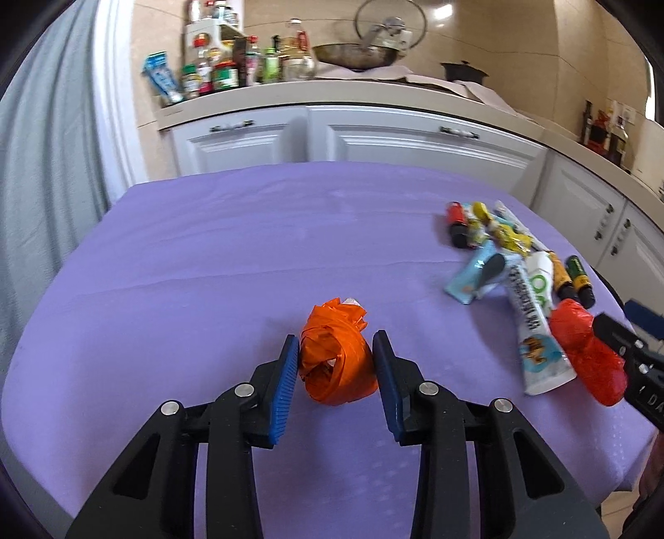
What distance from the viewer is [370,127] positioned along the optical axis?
0.54 metres

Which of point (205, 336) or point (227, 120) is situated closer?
point (205, 336)

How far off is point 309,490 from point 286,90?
27.17 inches

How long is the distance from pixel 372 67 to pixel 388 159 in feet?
1.28

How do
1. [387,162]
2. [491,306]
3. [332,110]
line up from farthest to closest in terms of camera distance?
[387,162] > [332,110] > [491,306]

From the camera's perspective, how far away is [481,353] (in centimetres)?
15.1

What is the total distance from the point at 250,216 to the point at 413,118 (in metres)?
0.49

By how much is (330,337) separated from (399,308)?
0.09 metres

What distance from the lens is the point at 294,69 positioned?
0.56 metres

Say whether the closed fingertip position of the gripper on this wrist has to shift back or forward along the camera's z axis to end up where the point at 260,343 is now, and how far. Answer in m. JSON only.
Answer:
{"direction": "forward", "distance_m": 0.028}

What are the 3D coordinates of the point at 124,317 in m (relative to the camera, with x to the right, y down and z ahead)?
(-0.185, 0.034, 0.164)

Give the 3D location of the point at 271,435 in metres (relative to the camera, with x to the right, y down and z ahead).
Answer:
(-0.019, 0.046, 0.062)

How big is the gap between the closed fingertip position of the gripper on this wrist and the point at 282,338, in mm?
47

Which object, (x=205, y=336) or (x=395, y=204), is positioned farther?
(x=395, y=204)

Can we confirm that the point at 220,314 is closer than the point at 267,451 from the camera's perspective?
No

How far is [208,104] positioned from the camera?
18.76 inches

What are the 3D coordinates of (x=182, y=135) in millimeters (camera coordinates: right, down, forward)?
(-418, -390, 521)

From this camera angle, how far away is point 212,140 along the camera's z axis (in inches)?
21.72

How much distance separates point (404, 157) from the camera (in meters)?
0.59

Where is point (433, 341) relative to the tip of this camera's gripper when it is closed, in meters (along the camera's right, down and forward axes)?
(0.067, 0.008, 0.030)

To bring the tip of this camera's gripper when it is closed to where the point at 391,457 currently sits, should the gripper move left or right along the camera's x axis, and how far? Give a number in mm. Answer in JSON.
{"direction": "right", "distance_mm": 29}

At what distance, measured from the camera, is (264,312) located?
17.8cm

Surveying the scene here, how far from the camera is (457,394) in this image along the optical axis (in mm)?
130

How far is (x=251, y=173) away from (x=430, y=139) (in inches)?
18.25

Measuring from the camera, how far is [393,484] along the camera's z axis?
0.307 feet

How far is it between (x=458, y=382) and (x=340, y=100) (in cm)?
62.8

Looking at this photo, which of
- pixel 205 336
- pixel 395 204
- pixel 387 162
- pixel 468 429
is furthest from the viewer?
pixel 387 162
